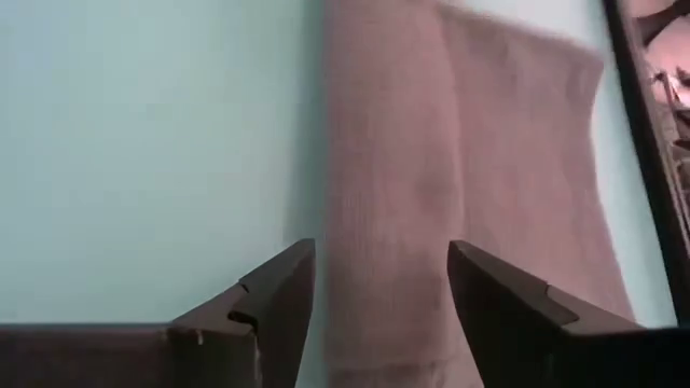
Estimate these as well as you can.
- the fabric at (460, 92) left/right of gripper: right
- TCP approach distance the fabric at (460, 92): 7.3 centimetres
